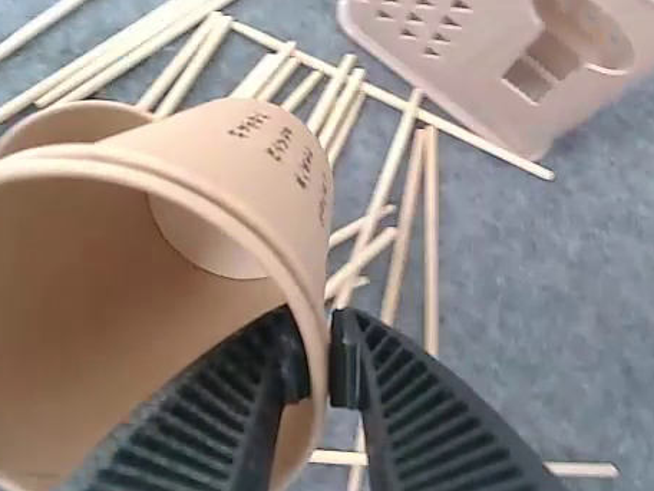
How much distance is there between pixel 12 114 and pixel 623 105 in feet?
1.112

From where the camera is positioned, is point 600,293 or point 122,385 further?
point 600,293

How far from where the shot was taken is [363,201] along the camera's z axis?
34.5 centimetres

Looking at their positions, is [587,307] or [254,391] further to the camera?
[587,307]

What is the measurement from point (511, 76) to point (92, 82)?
21.2 centimetres

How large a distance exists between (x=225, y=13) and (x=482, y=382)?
0.241m

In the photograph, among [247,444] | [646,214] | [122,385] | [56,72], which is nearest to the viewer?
[247,444]

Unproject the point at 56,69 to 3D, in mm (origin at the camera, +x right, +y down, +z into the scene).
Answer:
(-136, -89, 335)

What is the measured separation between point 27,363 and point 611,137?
1.115 feet

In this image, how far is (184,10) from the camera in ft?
1.136

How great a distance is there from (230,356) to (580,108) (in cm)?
24.0

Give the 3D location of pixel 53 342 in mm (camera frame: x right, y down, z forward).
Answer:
(-63, 22, 156)

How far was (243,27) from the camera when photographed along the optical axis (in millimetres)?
350

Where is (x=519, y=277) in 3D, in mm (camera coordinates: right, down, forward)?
(106, 18, 350)

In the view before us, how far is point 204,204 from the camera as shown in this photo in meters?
0.103

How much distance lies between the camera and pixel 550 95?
0.981 feet

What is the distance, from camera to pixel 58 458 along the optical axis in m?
0.140

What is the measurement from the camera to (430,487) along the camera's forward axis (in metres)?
0.087

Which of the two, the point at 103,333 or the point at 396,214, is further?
the point at 396,214

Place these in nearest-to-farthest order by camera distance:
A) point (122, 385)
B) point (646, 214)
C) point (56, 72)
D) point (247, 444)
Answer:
point (247, 444) → point (122, 385) → point (56, 72) → point (646, 214)

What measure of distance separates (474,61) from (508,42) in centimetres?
2.9

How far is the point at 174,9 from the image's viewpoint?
13.66 inches

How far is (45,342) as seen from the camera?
0.154 meters
